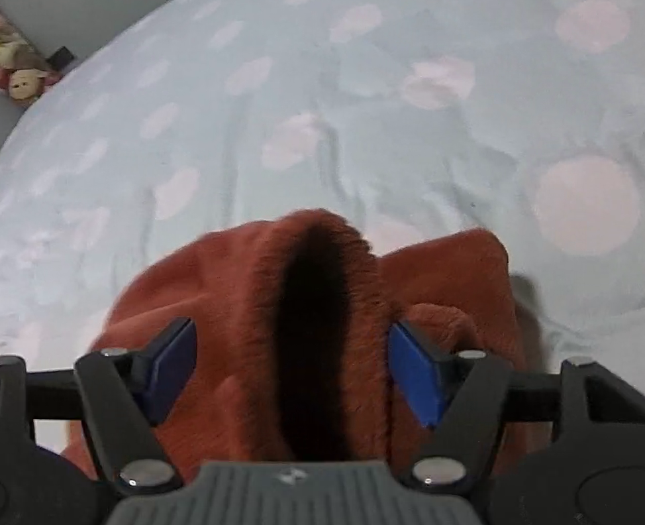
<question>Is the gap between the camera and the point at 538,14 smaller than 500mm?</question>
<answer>yes</answer>
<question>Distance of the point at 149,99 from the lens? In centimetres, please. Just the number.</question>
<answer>71.1</answer>
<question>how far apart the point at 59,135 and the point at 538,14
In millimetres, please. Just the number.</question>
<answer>889</answer>
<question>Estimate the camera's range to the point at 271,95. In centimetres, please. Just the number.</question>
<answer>52.8</answer>
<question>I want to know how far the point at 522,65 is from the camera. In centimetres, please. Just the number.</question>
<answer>36.5</answer>
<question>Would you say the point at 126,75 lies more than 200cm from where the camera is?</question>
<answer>no</answer>
